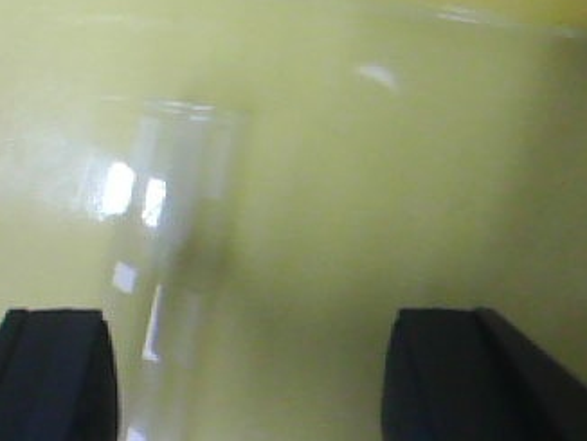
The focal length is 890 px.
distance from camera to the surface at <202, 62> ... 6.6 inches
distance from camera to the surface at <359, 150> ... 5.9 inches
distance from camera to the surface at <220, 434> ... 6.3 inches
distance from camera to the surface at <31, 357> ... 3.8 inches
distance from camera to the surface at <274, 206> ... 6.2 inches
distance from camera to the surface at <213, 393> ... 6.4 inches
